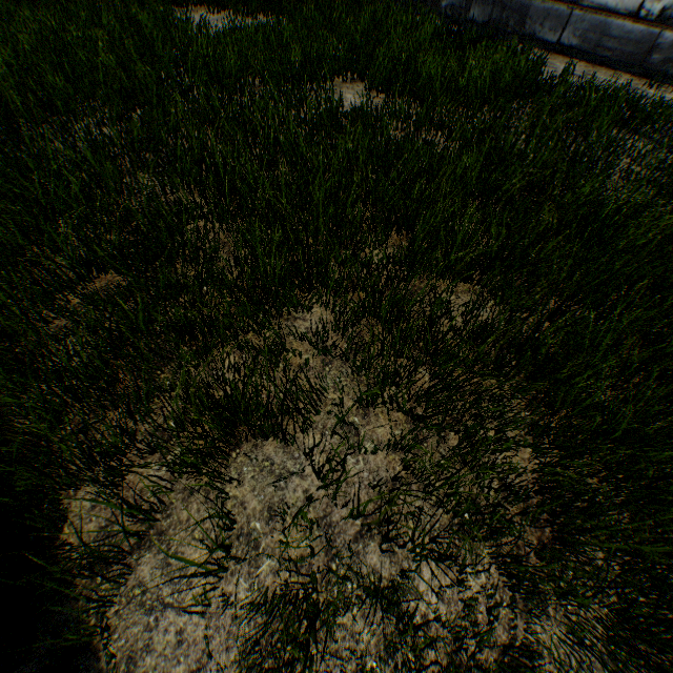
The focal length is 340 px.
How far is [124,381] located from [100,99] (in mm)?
5274

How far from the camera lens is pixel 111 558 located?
2086mm

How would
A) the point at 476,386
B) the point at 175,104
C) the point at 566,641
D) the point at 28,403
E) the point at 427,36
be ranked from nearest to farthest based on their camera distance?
the point at 566,641 → the point at 28,403 → the point at 476,386 → the point at 175,104 → the point at 427,36

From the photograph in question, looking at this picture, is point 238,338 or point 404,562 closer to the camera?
point 404,562

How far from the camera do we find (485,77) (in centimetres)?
617

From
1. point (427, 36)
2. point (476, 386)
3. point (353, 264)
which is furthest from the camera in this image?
point (427, 36)

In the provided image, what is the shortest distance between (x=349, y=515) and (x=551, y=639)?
51.2 inches

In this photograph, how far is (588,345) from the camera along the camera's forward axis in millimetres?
2844

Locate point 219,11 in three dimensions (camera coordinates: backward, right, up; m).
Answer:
(-9.07, -3.16, 8.77)

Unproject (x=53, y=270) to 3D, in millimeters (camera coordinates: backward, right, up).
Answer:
(-3166, -2666, 618)

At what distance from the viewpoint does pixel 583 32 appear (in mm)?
7625

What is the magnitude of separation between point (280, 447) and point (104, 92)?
6337mm

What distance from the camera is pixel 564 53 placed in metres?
8.30

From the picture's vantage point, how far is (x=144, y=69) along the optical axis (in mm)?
5445

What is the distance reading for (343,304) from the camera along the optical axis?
11.0ft

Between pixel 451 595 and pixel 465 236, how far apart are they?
3.21 m

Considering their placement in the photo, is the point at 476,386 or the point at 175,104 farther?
the point at 175,104

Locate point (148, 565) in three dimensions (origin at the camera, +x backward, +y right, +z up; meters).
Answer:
(-2.08, -1.16, -1.41)

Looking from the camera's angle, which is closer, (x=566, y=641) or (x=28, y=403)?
(x=566, y=641)

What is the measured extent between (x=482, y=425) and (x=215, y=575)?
197 cm

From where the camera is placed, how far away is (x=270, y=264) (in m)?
3.20

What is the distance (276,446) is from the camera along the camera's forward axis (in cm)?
252

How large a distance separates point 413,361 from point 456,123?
4.26 meters
